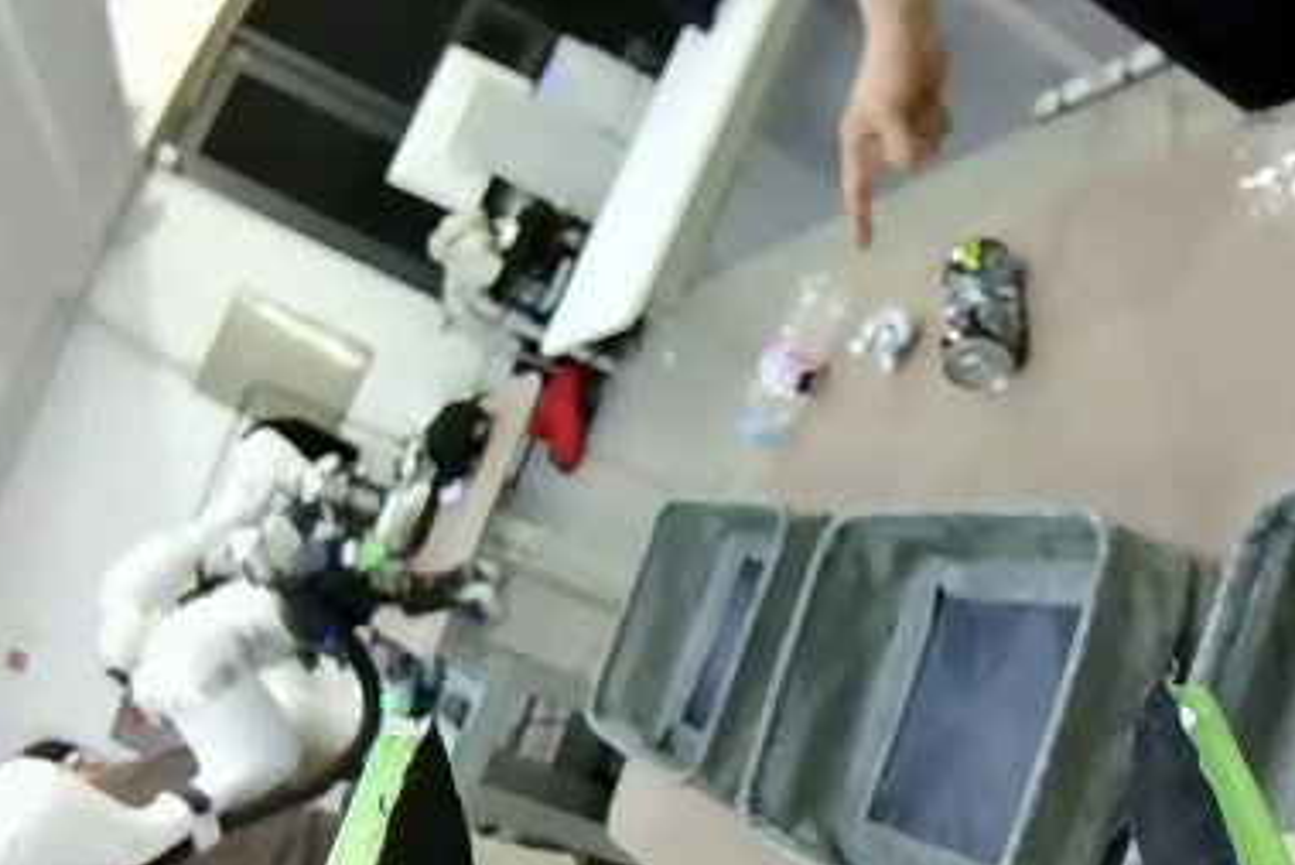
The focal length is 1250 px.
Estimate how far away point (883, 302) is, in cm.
111.8
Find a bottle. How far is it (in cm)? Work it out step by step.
Position in the image: (797, 360)
Endpoints: (751, 443), (839, 281)
Size in pixels = √((839 - 751)² + (443 - 281)²) = 184 px
Actual size ≈ 17.6 cm
Distance from the camera = focal length · actual size / size in pixels = 1250 · 17.6 / 184 = 119.6 cm
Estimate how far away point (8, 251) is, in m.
4.36
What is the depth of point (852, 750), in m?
0.81
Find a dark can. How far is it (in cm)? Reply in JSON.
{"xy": [985, 292], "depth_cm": 88.4}
